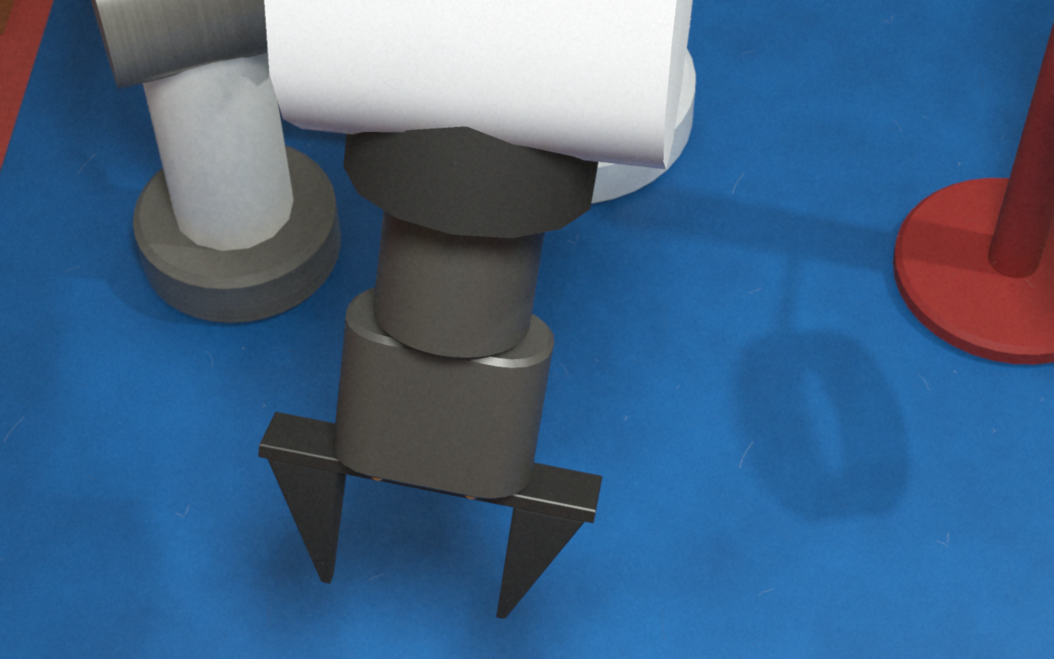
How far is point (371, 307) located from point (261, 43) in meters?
0.23

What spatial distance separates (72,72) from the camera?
106.4cm

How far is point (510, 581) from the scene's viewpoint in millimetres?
680

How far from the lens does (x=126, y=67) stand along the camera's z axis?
80.8 cm

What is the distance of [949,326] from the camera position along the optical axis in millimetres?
924

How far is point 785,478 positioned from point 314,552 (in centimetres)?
28.3

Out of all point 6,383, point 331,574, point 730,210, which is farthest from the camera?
point 730,210

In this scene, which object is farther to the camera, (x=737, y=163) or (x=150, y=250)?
(x=737, y=163)

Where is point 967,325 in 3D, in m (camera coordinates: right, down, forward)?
(0.220, -0.002, 0.923)

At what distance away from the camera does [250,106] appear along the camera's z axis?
865 millimetres

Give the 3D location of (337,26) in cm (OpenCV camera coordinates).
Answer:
(-5.4, -8.7, 52.8)

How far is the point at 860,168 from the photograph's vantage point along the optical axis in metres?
1.01

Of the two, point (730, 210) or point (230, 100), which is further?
point (730, 210)

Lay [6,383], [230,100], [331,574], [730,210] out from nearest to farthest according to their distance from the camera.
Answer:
[331,574] → [230,100] → [6,383] → [730,210]

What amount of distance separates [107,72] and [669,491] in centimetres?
42.6

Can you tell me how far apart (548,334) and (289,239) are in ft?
1.08

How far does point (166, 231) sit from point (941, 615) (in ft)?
1.40

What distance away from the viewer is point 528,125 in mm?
545

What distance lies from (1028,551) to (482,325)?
36.8cm

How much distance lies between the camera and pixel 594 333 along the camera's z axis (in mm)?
940

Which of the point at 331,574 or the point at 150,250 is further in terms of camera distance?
the point at 150,250

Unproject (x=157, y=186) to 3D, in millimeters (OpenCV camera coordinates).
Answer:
(-192, -74, 959)

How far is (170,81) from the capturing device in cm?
84.3
